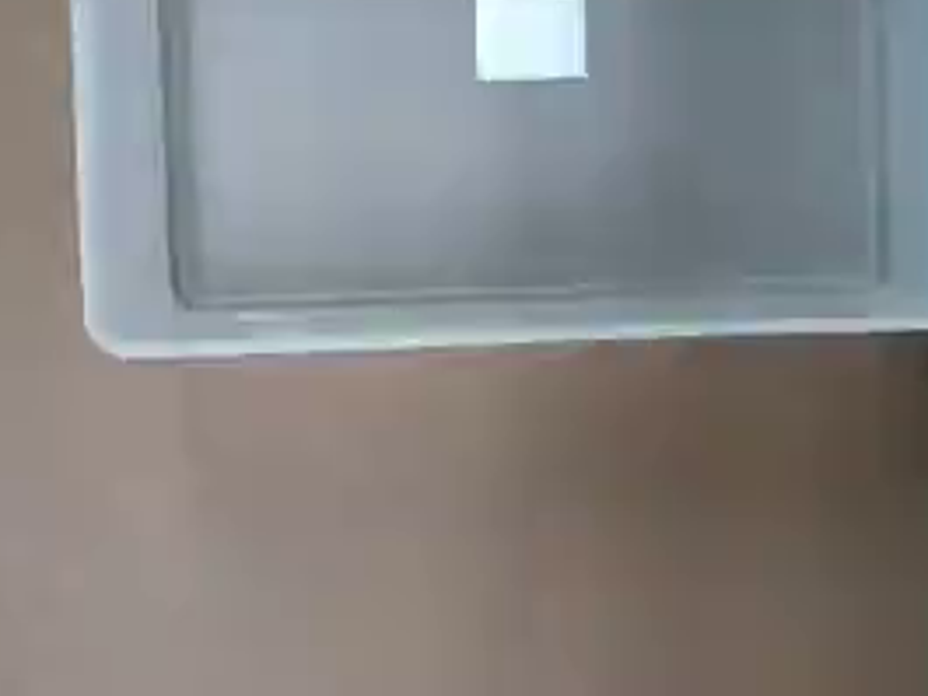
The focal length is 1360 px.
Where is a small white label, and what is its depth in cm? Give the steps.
Location: (527, 29)
Edges: (478, 34), (583, 34)
Span in pixels = 583 - 478 = 105 px
Actual span ≈ 4.4 cm
Depth = focal length · actual span / span in pixels = 1360 · 4.4 / 105 = 57.0 cm
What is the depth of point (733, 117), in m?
0.570
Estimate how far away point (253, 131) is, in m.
0.571
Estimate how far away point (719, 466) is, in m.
0.574
